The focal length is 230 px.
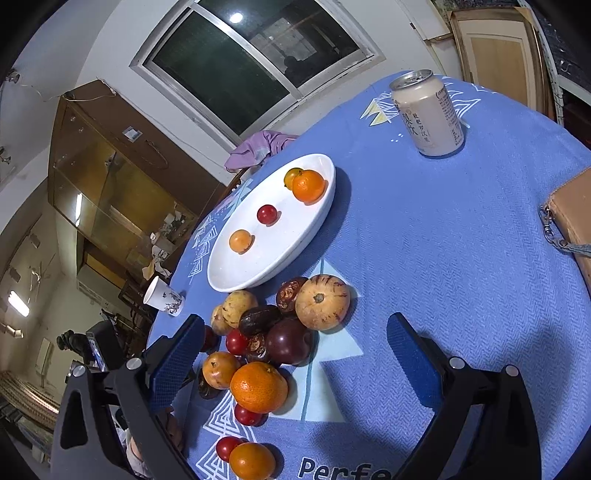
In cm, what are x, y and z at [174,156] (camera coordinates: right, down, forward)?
(-81.8, -63.9, 126.8)

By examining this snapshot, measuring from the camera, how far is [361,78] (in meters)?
0.99

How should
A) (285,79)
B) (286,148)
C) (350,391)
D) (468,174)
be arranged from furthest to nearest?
(285,79), (286,148), (468,174), (350,391)

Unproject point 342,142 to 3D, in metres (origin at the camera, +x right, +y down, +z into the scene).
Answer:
(0.083, -0.201, 0.380)

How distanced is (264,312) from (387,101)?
426 millimetres

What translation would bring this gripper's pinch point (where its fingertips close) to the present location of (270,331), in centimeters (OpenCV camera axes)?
(-2.3, 3.1, 5.6)

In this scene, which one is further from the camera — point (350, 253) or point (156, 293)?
point (156, 293)

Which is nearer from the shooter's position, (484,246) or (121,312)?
(484,246)

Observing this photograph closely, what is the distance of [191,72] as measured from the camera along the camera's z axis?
106.9cm

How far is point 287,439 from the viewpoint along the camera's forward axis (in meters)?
0.14

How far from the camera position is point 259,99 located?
125.9 centimetres

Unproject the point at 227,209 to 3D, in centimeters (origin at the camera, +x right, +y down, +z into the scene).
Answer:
(-19.6, -11.8, 61.2)

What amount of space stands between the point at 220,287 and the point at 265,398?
0.590 feet

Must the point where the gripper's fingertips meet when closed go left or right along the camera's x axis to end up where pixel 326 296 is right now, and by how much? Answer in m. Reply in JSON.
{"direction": "right", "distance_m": 0.022}

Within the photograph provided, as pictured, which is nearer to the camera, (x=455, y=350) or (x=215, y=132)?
(x=455, y=350)

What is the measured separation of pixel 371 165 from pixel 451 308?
223 millimetres

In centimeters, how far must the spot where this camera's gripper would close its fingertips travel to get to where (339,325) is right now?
6.9

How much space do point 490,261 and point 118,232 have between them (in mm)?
2098

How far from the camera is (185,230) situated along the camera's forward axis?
133.1cm

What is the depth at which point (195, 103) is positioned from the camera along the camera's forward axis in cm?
121.9

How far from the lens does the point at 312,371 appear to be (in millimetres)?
172

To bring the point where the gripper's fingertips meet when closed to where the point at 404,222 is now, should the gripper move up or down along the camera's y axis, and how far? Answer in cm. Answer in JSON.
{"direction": "up", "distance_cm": 6.5}

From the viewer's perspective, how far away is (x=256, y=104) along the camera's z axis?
1287 millimetres

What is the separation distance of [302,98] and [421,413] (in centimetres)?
154.0

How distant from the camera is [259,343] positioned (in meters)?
0.20

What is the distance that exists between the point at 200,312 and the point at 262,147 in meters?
0.95

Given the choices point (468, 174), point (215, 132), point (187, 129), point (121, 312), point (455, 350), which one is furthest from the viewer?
point (121, 312)
